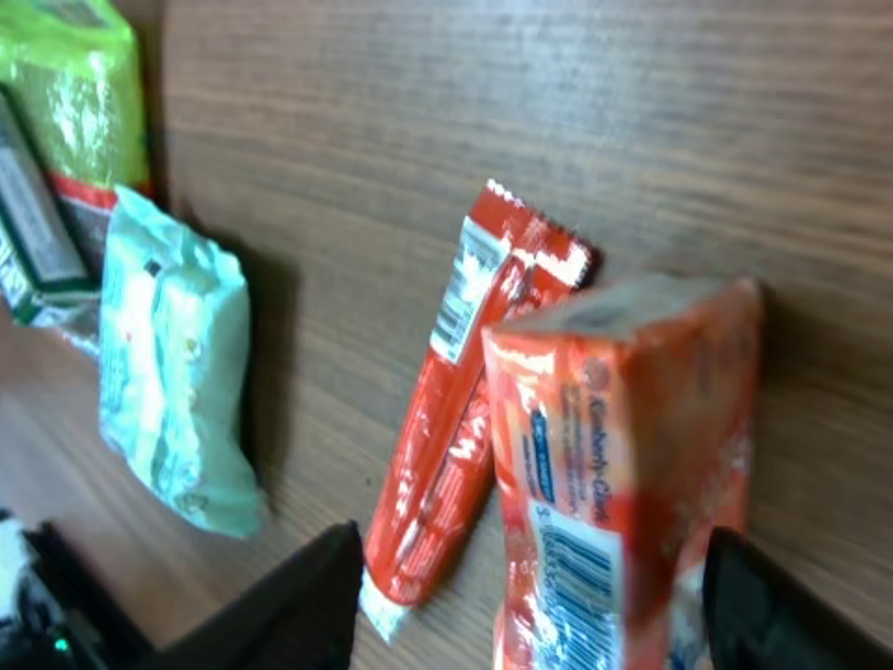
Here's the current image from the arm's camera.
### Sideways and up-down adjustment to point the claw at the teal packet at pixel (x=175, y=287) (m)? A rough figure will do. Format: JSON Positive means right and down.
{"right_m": -0.12, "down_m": 0.00}

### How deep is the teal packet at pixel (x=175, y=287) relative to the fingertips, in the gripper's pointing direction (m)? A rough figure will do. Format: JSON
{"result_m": 0.11}

